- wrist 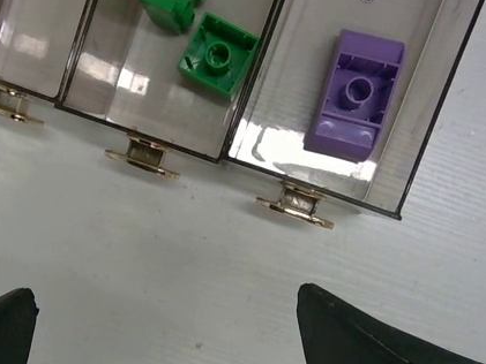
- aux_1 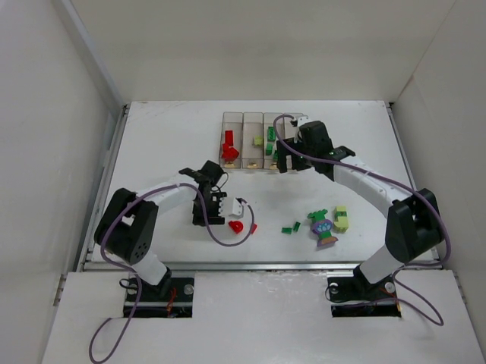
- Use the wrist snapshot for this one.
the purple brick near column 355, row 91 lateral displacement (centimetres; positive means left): -9.4
